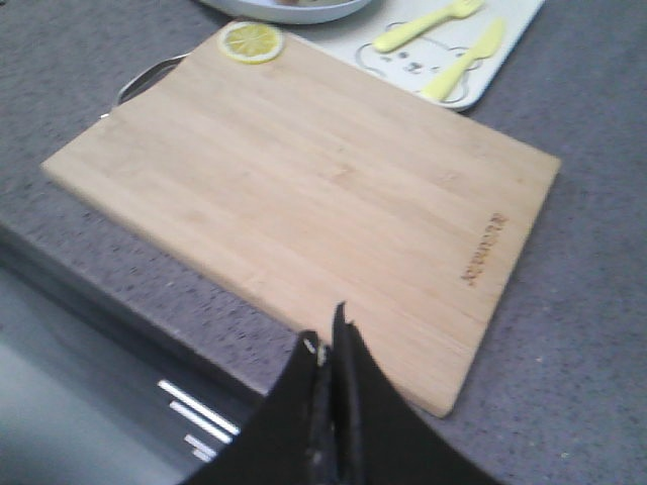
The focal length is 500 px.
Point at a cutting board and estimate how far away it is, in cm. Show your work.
Pixel: (302, 192)
Opposite edges: (111, 111), (503, 290)
Apparent span = √((503 − 111)² + (290 − 111)²) = 431 px
Real span ≈ 32.5 cm
Depth = focal length × real span / apparent span = 500 × 32.5 / 431 = 37.7 cm
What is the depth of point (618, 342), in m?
0.344
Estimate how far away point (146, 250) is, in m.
0.349
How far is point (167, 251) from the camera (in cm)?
34.5
